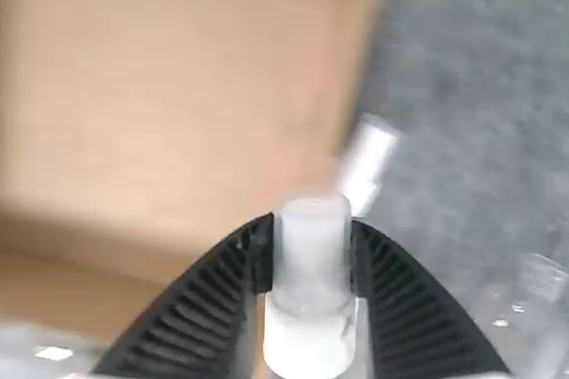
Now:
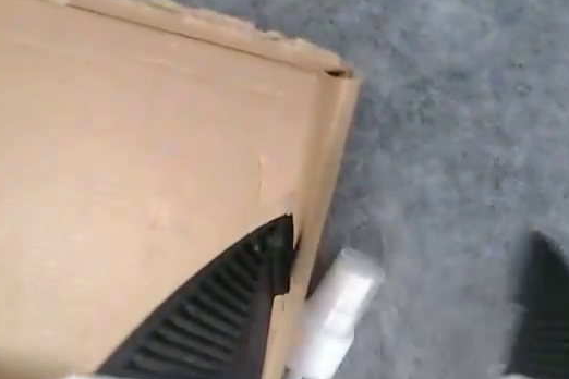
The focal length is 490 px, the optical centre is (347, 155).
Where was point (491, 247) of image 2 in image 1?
[499, 127]
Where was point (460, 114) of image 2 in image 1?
[474, 16]
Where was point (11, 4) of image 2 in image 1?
out of view
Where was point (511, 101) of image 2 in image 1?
[516, 5]
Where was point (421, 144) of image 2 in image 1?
[442, 41]
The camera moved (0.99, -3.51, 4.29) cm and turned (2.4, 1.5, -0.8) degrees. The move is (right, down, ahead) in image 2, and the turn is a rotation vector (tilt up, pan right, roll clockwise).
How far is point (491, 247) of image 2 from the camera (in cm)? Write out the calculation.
Match in image 1: (499, 127)
Lens distortion: small
With the camera's turn undone = (499, 127) rotated by (-2.4, -1.5, 0.8) degrees = (485, 150)
Shift in y = 150 - 247 = -97 px
Pixels from centre = 150 - 155 = -5 px
Depth = (focal length * move down - pixels from centre * move ahead) / shift = (490 * (-3.51) - (-5) * 4.29) / (-97) = (-1719.9 - (-21.45)) / (-97) = -1698.45 / (-97) = 17.5 cm
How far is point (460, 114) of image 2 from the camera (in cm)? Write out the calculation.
Match in image 1: (474, 16)
Lens distortion: small
With the camera's turn undone = (474, 16) rotated by (-2.4, -1.5, 0.8) degrees = (461, 40)
Shift in y = 40 - 114 = -74 px
Pixels from centre = 40 - 155 = -115 px
Depth = (focal length * move down - pixels from centre * move ahead) / shift = (490 * (-3.51) - (-115) * 4.29) / (-74) = (-1719.9 - (-493.35)) / (-74) = -1226.55 / (-74) = 16.6 cm
